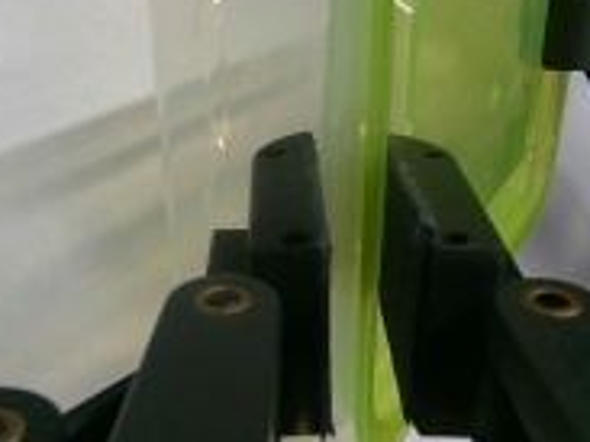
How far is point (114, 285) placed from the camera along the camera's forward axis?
0.531 feet

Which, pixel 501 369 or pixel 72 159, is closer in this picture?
pixel 501 369

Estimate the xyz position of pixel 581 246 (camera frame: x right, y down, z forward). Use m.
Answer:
(0.149, 0.013, 0.362)

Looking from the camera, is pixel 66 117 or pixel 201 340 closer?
pixel 201 340

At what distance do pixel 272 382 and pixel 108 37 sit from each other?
144 millimetres

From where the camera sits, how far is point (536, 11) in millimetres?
203

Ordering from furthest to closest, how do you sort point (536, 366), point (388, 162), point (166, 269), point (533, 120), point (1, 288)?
point (533, 120) > point (166, 269) > point (1, 288) > point (388, 162) > point (536, 366)

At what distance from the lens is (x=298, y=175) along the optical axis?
0.335 ft

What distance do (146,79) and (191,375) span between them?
0.139 meters

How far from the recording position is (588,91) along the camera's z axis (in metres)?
0.447

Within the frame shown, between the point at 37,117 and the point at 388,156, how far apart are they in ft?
0.304

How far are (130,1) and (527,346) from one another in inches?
6.31

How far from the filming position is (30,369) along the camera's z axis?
5.58 inches

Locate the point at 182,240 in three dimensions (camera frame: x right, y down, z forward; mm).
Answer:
(-28, 5, 177)

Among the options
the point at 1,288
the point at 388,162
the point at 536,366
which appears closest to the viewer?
the point at 536,366

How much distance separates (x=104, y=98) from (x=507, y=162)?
0.123m

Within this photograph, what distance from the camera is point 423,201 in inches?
3.59

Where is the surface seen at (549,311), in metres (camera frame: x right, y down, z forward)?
(0.027, 0.010, 0.075)

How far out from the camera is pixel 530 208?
225 millimetres

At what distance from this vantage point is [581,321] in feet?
0.238

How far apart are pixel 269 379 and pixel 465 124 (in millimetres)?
156

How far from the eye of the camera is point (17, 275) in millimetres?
146

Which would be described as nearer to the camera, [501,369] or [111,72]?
[501,369]
